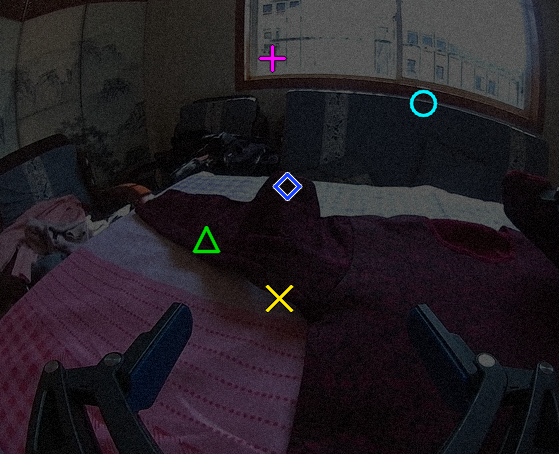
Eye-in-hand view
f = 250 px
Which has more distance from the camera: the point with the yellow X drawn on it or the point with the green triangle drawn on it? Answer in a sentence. The farther one is the point with the green triangle drawn on it.
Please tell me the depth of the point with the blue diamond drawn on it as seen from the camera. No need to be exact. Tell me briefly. 31 cm from the camera.
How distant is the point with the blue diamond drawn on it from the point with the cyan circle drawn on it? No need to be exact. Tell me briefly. Roughly 113 cm in a straight line.
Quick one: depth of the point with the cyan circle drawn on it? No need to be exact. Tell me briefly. 101 cm from the camera.
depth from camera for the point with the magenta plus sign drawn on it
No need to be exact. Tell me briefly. About 149 cm.
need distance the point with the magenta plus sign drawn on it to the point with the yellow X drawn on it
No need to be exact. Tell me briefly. 175 cm
